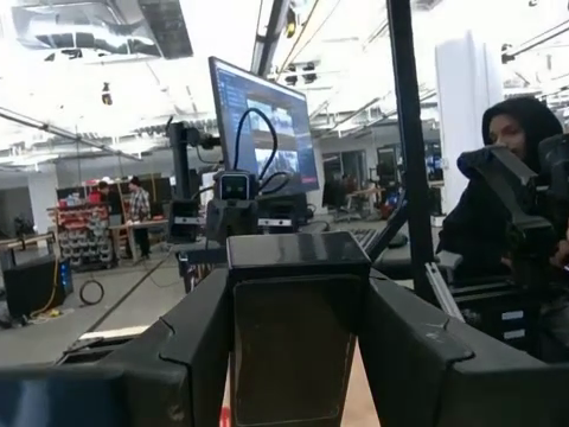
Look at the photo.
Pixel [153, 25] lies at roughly 3569 mm from the camera.
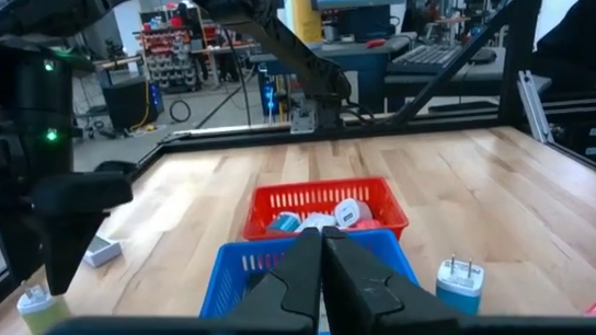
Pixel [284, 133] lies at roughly 762 mm from the camera.
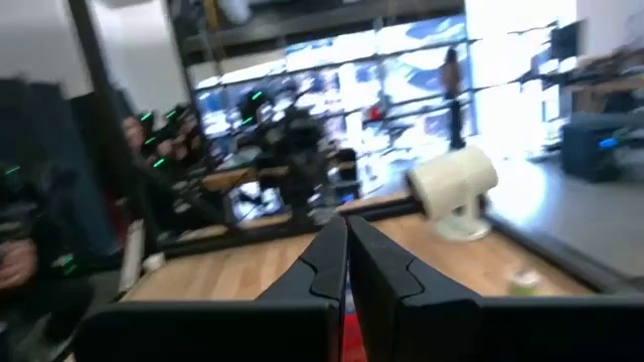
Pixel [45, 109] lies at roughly 2795 mm from the camera.
